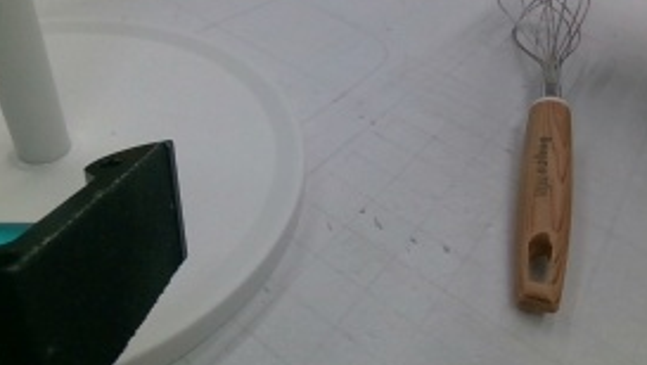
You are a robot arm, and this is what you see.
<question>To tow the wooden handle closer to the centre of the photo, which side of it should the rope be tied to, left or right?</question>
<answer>Left</answer>
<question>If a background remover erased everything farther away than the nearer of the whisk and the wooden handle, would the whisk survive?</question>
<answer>No</answer>
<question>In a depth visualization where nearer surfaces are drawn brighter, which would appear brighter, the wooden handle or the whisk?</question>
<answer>The wooden handle</answer>
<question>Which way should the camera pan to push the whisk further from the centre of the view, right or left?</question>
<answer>Left</answer>
